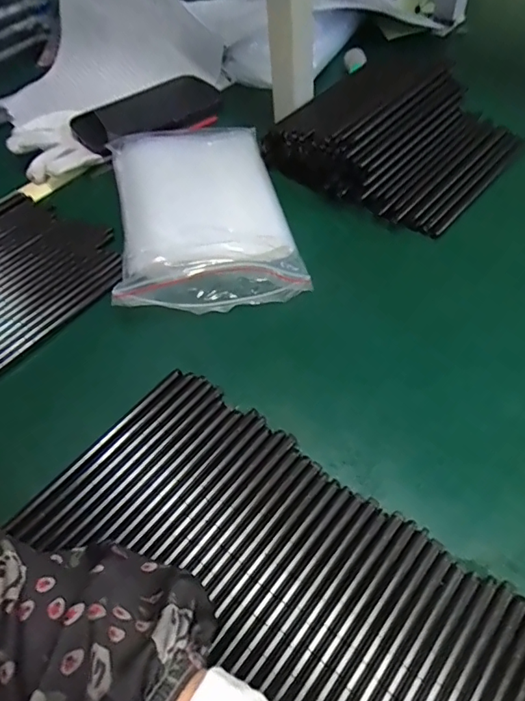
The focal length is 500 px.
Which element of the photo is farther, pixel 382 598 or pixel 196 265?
pixel 196 265

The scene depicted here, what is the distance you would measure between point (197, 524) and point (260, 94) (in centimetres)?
51.6

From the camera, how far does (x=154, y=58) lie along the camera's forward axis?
2.049ft

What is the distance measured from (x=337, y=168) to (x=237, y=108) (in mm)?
207

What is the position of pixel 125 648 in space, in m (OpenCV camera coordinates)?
(-0.053, 0.116, 0.196)

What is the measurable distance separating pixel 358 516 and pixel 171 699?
0.14m

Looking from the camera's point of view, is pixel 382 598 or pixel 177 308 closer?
pixel 382 598

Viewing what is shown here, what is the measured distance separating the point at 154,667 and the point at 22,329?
12.09 inches

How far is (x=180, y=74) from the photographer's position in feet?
2.05

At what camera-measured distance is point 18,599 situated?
19.4cm

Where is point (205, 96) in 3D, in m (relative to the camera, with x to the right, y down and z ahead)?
(-0.068, -0.304, 0.602)

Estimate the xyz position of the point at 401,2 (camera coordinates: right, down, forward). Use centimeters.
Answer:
(20.7, -51.7, 74.6)

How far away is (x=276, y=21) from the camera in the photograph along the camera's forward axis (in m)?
0.45

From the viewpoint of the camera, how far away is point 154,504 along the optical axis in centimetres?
30.3

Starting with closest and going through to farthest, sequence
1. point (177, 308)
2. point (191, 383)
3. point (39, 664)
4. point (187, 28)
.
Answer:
1. point (39, 664)
2. point (191, 383)
3. point (177, 308)
4. point (187, 28)

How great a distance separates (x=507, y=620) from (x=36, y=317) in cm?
39.3

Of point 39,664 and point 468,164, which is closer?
point 39,664

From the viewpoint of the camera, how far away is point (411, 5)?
745mm

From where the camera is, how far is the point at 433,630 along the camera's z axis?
0.25m

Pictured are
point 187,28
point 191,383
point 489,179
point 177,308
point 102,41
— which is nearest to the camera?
point 191,383

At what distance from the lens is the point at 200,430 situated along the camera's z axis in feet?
1.09

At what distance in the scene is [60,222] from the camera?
19.31 inches

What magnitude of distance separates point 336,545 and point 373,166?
1.083 ft
